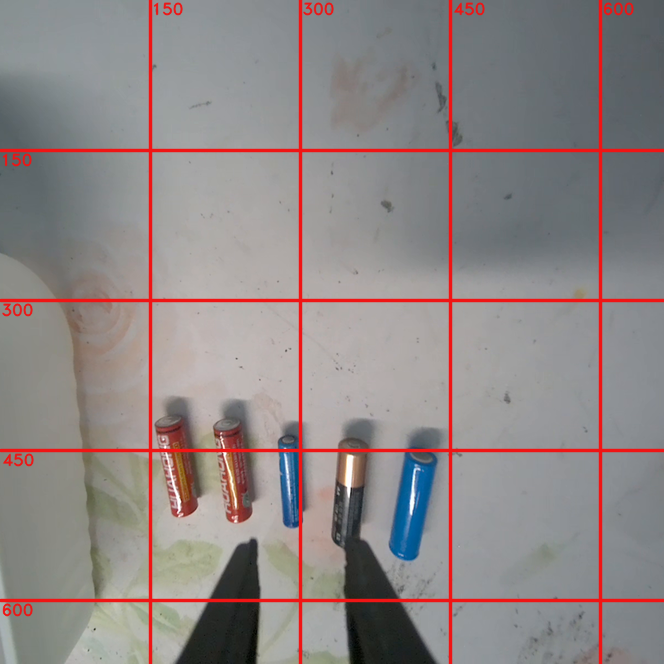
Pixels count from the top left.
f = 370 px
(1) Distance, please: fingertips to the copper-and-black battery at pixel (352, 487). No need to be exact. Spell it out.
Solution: three inches
